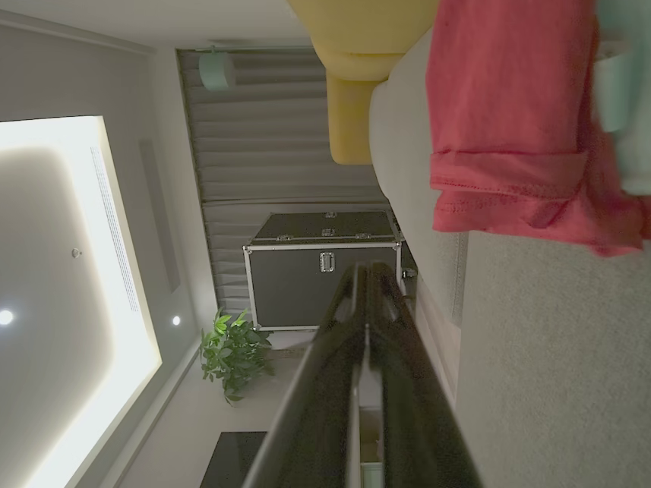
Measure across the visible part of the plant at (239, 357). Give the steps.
Real size ~ 60.2 cm
Endpoints: (213, 328), (257, 376)
Size in the image = sqrt((257 - 213)**2 + (376 - 328)**2) = 65 px
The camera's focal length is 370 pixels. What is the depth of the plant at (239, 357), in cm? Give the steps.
Distance = focal length * real size / size in the image = 370 * 60.2 / 65 = 342.7 cm
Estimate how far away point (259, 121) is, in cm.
350.7
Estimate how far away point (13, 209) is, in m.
2.041
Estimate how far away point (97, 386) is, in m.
2.686
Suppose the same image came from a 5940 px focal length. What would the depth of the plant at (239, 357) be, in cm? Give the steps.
Distance = focal length * real size / size in the image = 5940 * 60.2 / 65 = 5501.4 cm
